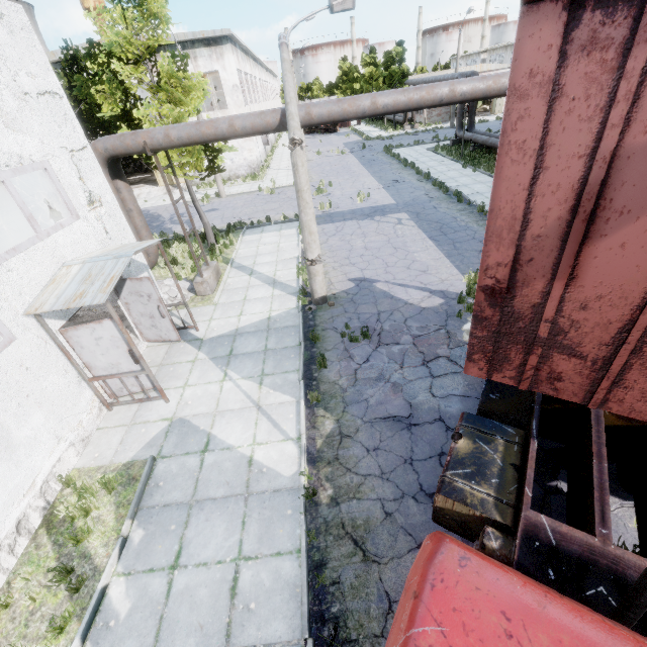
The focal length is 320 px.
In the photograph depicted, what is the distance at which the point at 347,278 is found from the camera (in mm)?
11828

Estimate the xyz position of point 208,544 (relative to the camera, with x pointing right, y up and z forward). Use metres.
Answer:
(-1.85, -3.56, 5.21)

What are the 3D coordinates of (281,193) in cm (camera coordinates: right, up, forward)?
(-305, 944, 2352)

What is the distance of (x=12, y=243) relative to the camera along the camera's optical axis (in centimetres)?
2186

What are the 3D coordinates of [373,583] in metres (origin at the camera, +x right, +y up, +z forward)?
(0.70, -3.64, 4.53)

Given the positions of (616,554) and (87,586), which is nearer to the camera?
(616,554)

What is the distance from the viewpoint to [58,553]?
5395 millimetres

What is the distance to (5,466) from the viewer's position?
17.8ft

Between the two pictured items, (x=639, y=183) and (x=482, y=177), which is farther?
(x=482, y=177)

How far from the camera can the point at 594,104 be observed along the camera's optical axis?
1.63 m

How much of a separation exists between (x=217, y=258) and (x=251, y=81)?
31.8 m

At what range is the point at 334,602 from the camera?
4422 millimetres

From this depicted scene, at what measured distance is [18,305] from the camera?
6047mm

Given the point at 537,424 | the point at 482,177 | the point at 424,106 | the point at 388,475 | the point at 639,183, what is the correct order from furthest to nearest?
1. the point at 482,177
2. the point at 424,106
3. the point at 388,475
4. the point at 537,424
5. the point at 639,183

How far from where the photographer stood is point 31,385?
20.0 feet

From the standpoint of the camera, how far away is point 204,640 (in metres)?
4.26

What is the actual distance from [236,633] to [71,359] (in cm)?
601

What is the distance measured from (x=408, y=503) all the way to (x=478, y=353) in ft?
11.7

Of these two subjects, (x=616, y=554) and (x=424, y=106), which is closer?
(x=616, y=554)

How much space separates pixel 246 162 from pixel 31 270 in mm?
26628

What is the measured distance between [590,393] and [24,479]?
8.34m

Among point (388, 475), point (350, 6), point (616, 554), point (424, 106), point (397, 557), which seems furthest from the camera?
point (350, 6)

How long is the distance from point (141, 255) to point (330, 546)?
9839mm
